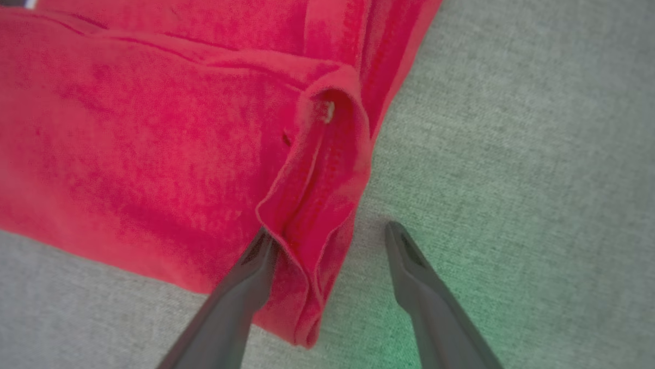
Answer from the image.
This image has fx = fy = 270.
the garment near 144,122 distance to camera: 9.4 cm.
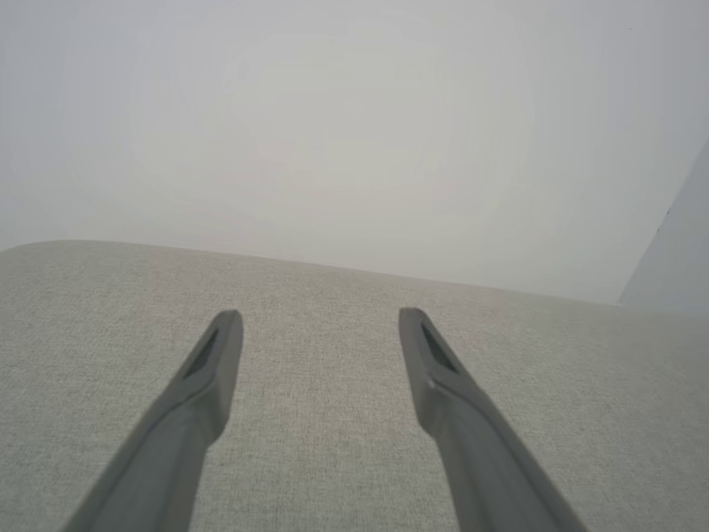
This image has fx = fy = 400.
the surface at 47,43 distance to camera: 48.7 cm.
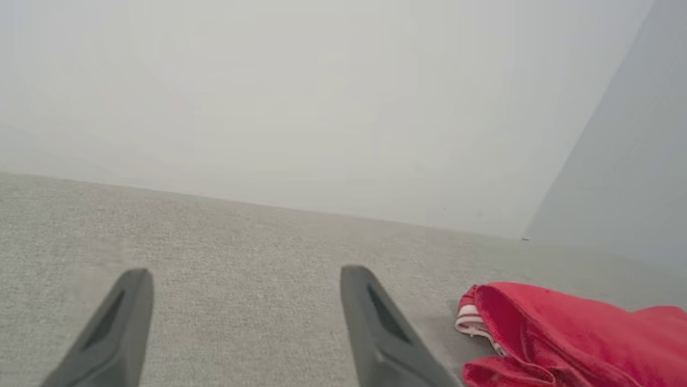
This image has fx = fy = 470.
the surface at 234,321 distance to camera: 28.3 cm.
